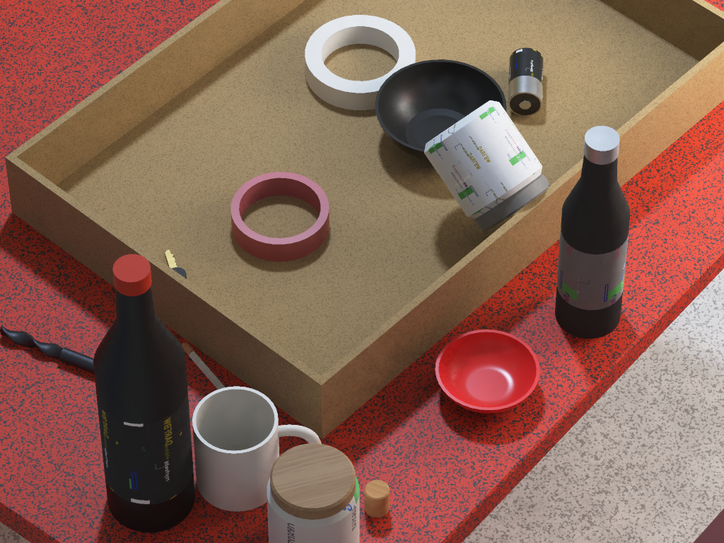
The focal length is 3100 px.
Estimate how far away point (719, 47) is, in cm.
295.3
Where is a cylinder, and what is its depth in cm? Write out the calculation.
Pixel: (377, 498)
Edges: (376, 480), (376, 517)
Apparent size = 517 − 480 = 37 px
Real size ≈ 3.2 cm
Depth = focal length × real size / apparent size = 3100 × 3.2 / 37 = 268.1 cm
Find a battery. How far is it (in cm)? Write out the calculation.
Pixel: (525, 81)
Edges: (524, 115), (527, 48)
Apparent size = √((527 − 524)² + (115 − 48)²) = 67 px
Real size ≈ 6.8 cm
Depth = focal length × real size / apparent size = 3100 × 6.8 / 67 = 314.6 cm
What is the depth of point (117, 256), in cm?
281.4
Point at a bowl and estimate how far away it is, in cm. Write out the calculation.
Pixel: (431, 101)
Edges: (385, 133), (482, 71)
Apparent size = √((482 − 385)² + (133 − 71)²) = 115 px
Real size ≈ 11.5 cm
Depth = focal length × real size / apparent size = 3100 × 11.5 / 115 = 310.0 cm
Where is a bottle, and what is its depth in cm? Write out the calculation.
Pixel: (593, 242)
Edges: (561, 229), (628, 234)
Apparent size = √((628 − 561)² + (234 − 229)²) = 67 px
Real size ≈ 5.9 cm
Depth = focal length × real size / apparent size = 3100 × 5.9 / 67 = 273.0 cm
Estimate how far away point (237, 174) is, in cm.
294.3
